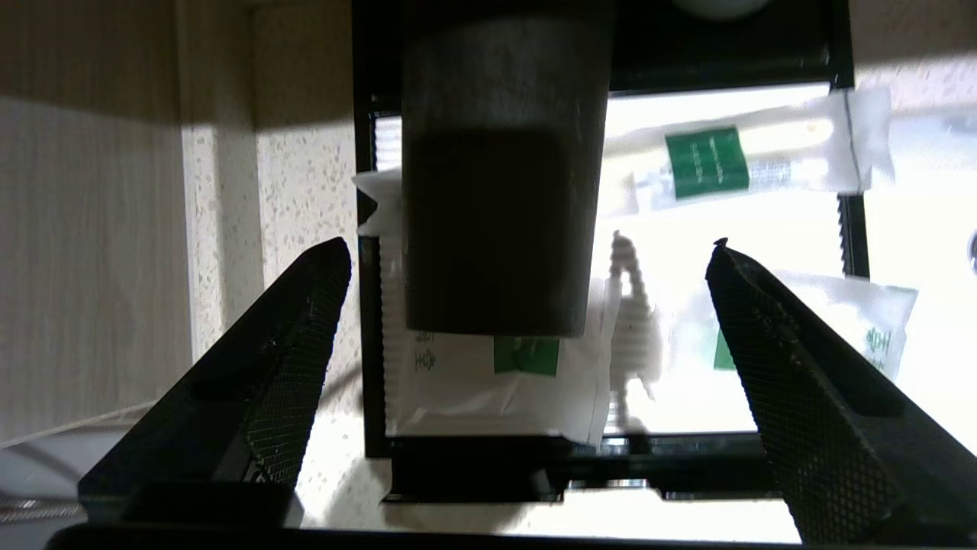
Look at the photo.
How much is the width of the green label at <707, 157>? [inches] 1.2 in.
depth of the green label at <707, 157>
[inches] 8.2 in.
